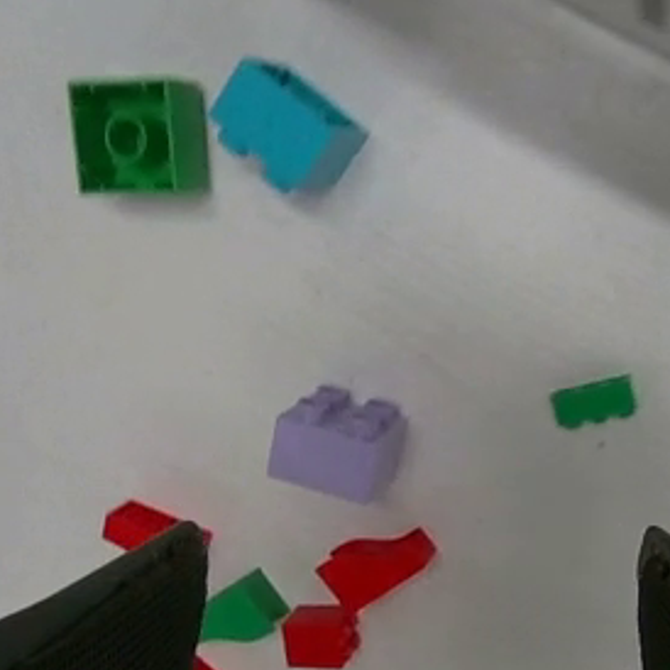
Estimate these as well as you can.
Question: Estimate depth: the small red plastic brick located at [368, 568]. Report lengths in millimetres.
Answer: approx. 303 mm

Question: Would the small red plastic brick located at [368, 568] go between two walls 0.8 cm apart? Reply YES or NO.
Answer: NO

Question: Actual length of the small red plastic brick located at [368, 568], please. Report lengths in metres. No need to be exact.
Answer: approx. 0.03 m

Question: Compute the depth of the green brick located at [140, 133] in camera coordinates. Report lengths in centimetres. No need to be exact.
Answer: approx. 28 cm

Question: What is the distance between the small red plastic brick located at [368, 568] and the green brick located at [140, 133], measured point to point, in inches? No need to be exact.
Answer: approx. 6 in

